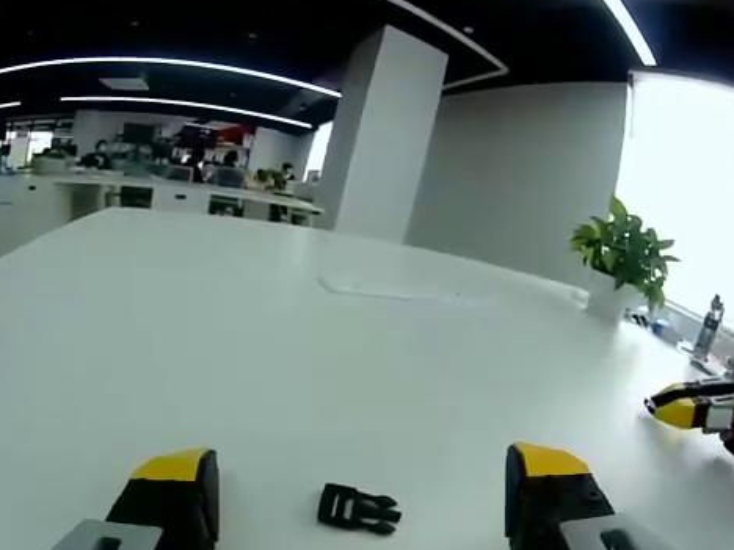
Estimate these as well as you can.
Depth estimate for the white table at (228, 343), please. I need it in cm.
21.6 cm
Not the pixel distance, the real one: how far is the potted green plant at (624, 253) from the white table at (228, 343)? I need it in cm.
102.3 cm
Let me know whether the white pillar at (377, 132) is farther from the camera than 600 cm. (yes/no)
no
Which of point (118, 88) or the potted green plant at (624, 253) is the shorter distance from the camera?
the potted green plant at (624, 253)
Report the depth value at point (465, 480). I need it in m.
0.137 m
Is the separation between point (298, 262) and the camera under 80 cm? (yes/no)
yes
